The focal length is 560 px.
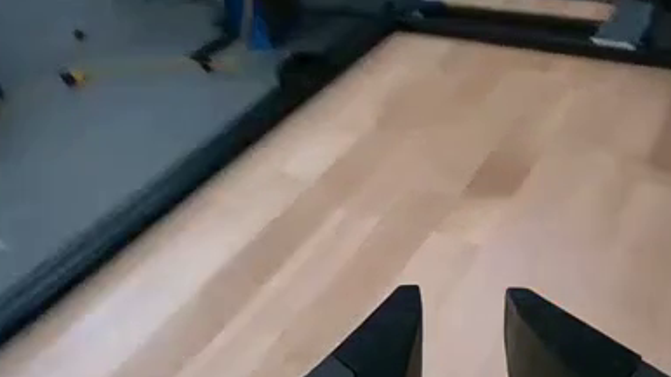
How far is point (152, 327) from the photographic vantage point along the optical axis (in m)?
0.450

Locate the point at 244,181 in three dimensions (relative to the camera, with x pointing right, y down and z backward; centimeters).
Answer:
(-9.1, -0.7, -59.2)

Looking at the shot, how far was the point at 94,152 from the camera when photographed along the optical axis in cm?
265.0

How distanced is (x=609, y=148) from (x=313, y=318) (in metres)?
0.336

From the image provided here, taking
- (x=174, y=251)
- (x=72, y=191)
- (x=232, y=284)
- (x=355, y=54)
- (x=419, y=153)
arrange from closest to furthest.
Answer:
(x=232, y=284) < (x=174, y=251) < (x=419, y=153) < (x=355, y=54) < (x=72, y=191)

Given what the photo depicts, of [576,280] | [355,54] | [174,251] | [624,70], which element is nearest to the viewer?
[576,280]

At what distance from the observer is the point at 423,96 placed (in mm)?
675

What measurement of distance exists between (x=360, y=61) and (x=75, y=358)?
508mm

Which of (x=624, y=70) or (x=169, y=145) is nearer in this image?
(x=624, y=70)

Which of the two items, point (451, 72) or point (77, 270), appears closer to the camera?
point (77, 270)

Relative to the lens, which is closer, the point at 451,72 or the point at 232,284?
the point at 232,284

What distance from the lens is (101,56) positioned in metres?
3.559

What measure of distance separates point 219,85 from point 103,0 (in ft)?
6.620

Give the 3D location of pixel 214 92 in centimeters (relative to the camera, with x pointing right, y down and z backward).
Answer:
(-60.0, -48.1, -295.9)

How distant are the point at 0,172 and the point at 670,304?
280.4 centimetres

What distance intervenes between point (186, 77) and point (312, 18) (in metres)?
0.880

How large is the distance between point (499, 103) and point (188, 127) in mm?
2247

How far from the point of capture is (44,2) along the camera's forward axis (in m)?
4.589

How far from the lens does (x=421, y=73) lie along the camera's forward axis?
723mm

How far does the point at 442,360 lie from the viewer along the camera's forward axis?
377 millimetres

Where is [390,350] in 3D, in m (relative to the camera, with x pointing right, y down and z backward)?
(0.008, 0.022, -0.075)

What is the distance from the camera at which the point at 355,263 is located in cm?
46.7

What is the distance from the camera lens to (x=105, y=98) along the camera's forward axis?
3081mm
